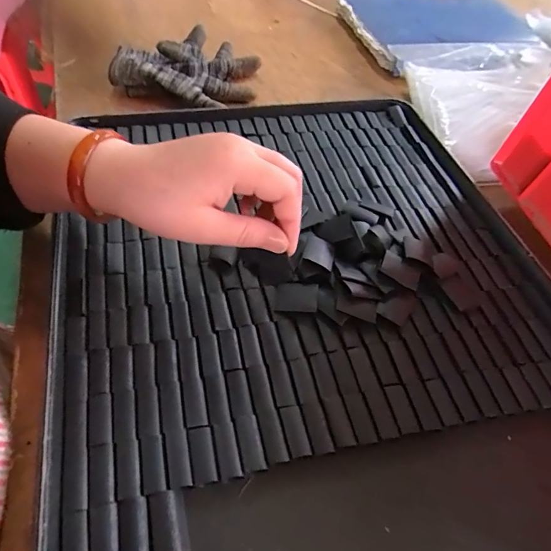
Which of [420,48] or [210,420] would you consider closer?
[210,420]

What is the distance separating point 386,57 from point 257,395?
1.701ft

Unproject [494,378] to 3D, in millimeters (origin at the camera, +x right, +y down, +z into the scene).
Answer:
(152, 72, 318)

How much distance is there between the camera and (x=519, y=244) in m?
0.40

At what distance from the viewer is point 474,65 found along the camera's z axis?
0.55 meters

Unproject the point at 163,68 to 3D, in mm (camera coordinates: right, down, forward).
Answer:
(-133, -243, 469)

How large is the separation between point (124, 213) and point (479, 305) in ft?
0.93

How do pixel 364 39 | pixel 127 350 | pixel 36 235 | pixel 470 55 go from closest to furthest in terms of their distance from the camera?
1. pixel 127 350
2. pixel 36 235
3. pixel 470 55
4. pixel 364 39

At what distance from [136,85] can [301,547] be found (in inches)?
18.79

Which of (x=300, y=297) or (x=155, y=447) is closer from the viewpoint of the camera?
(x=155, y=447)

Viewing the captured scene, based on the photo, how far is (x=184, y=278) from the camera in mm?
327

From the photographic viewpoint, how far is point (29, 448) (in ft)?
0.86

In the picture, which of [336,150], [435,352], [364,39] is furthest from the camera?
[364,39]

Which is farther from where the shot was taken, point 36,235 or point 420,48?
point 420,48

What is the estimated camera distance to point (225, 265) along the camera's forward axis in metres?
0.34

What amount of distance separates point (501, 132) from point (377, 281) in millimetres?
276

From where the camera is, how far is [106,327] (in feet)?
0.95

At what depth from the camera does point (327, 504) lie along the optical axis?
0.854 feet

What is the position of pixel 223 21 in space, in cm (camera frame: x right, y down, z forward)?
(-8.4, -40.5, 64.6)

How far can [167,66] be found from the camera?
0.47 meters

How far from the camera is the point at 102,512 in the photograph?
0.749 feet

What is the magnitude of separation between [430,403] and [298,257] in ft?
0.45
